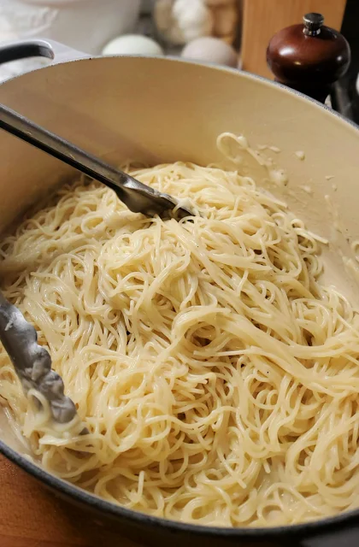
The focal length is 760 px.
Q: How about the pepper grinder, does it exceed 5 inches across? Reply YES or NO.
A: NO
